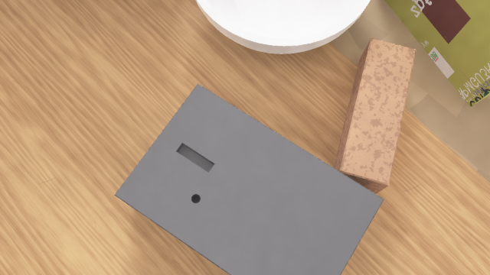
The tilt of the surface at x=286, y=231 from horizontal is 0 deg.
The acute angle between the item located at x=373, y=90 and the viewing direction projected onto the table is 15 deg.
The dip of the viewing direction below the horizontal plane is 73 deg.
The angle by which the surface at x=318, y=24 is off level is 41 deg.
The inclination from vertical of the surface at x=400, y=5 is 0 deg.
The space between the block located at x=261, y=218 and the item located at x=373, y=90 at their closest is 5 mm.
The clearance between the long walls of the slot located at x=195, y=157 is 6 mm.
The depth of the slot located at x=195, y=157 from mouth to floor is 5 mm.
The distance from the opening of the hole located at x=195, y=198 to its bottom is 10 mm.
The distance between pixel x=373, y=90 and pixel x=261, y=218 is 107 mm.
